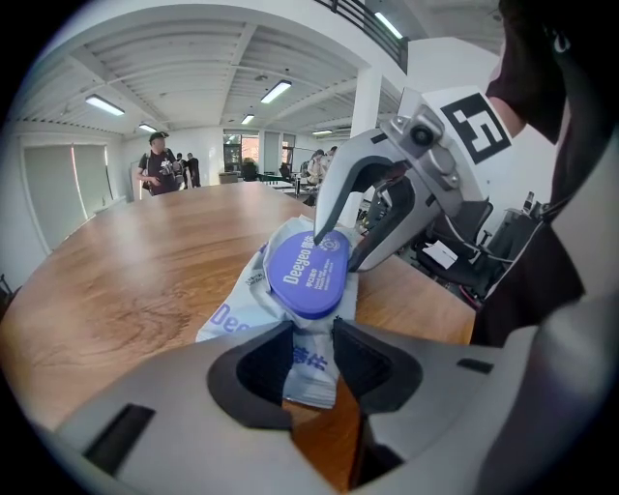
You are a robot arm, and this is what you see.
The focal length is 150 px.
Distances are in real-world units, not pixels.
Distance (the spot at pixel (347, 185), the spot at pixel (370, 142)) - 0.045 meters
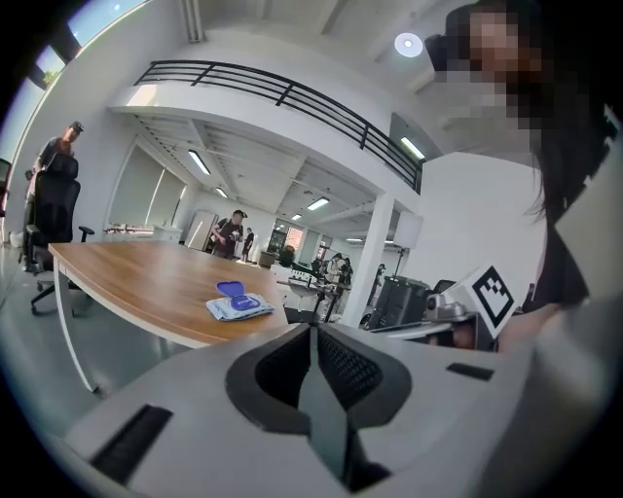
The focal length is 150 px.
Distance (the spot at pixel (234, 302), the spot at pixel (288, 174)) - 3.090 meters
